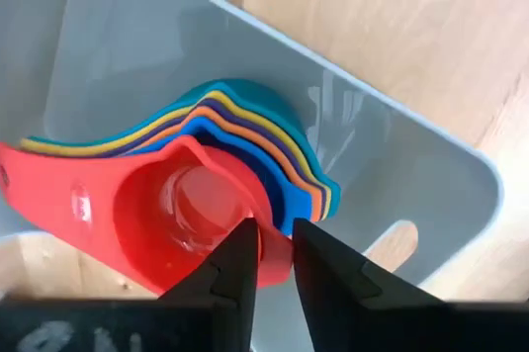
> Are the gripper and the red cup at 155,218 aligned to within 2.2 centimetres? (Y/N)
N
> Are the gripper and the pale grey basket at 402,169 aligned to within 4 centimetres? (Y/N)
N
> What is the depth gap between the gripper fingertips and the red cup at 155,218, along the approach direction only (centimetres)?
2.4 centimetres
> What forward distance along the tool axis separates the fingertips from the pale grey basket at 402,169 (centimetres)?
6.7 centimetres
